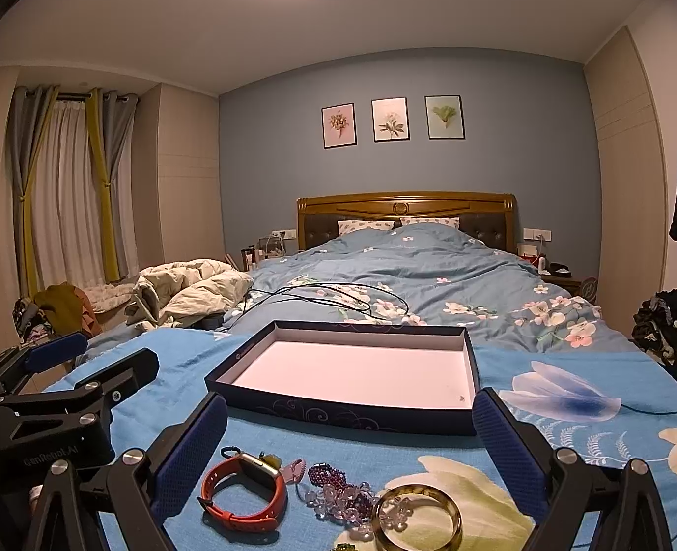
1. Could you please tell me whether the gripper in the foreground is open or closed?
It is open
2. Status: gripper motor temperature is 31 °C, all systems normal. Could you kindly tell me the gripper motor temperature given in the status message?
31 °C
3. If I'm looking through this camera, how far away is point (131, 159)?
Roughly 2.28 meters.
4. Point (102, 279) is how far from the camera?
Roughly 2.09 meters.
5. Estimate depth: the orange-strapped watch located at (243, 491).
Roughly 0.19 meters.
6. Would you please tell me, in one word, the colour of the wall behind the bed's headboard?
Grey
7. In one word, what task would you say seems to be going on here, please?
Tidying
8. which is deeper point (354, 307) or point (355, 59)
Point (355, 59).
